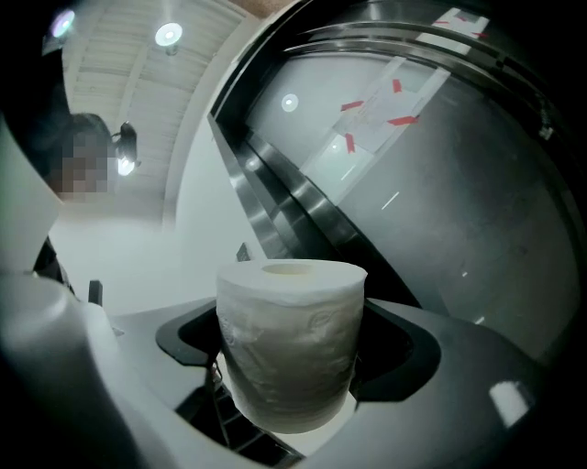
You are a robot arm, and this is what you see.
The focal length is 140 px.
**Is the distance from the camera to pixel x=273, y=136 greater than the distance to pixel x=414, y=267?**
Yes

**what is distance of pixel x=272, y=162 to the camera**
Around 688 millimetres

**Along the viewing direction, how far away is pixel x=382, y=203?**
Around 374 millimetres

